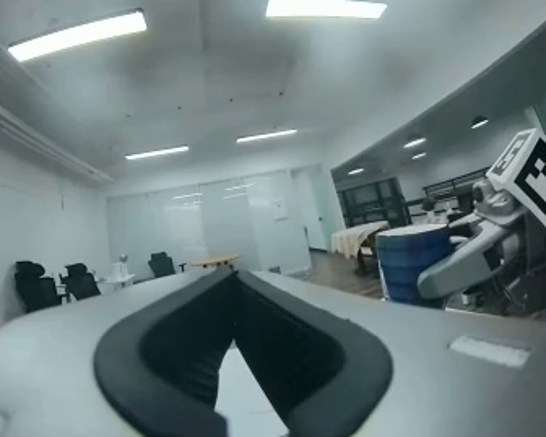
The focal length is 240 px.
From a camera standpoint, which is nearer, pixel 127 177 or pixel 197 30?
pixel 197 30

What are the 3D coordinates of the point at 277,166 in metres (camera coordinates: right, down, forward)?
(0.120, -1.302, 6.150)

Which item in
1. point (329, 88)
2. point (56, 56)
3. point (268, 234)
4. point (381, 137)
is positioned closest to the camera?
point (56, 56)

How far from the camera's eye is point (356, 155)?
17.242ft

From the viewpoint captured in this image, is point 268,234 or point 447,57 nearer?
point 447,57

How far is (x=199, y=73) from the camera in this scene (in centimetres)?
349.5

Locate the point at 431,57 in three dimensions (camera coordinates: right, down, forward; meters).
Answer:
(2.286, -2.015, 2.656)

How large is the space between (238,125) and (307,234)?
337.8 cm

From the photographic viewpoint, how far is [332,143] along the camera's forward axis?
6127 millimetres

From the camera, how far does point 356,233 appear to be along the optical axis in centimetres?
440.9

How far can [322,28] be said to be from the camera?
3.050 m

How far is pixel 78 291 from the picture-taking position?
2.718m

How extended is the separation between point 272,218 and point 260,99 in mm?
2834

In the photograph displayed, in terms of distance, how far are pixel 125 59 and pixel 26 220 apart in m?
2.894

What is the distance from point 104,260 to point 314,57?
20.599 feet

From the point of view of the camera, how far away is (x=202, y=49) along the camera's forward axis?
9.535ft

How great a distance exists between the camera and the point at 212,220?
5759 millimetres

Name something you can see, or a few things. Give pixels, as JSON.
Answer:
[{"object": "cup", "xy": [410, 263]}]
